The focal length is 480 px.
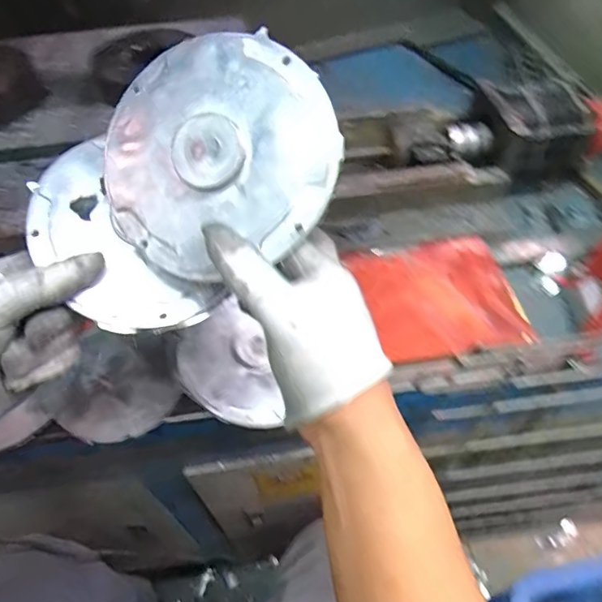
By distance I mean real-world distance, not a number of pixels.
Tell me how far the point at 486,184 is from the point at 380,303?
21.5cm

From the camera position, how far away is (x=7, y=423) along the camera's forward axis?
0.426 m

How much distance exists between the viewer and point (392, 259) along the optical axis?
574 mm

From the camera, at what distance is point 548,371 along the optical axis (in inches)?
17.28

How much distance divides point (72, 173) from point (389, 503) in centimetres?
26.3

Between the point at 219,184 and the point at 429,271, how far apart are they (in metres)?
0.361

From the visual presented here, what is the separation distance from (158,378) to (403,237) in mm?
342

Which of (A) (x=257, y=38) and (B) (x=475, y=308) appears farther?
(B) (x=475, y=308)

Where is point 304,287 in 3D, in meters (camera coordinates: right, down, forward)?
(0.002, -0.007, 0.258)

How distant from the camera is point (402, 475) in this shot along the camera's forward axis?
23.9 cm

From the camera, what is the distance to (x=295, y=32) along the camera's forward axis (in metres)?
1.019

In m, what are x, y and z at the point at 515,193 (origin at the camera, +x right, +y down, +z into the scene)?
(0.304, -0.153, 0.689)

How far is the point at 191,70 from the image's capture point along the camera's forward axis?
26.7 cm

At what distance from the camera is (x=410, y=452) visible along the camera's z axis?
0.239m

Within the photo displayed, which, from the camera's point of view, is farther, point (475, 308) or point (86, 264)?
point (475, 308)

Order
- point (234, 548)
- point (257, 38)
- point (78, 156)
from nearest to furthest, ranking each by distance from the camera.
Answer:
point (257, 38)
point (78, 156)
point (234, 548)

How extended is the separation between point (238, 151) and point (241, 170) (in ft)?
0.035

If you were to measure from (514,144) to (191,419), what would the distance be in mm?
486

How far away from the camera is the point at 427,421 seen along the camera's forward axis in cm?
50.5

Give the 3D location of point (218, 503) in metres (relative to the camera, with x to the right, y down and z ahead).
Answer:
(-0.112, 0.274, 0.674)

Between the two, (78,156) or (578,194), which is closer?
(78,156)

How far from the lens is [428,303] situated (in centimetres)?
55.2

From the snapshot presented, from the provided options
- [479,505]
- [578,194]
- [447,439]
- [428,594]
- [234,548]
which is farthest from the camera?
[234,548]
